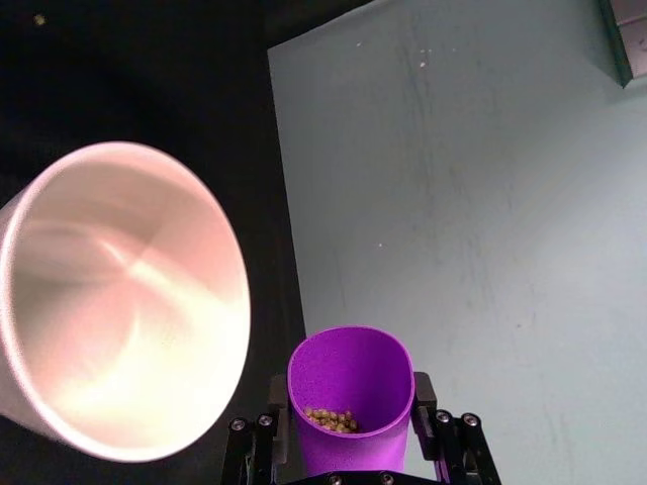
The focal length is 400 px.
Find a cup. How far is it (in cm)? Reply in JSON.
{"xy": [124, 293], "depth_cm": 22.9}
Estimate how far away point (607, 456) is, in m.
0.59
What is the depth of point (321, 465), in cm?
14.8
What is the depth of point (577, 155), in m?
0.64
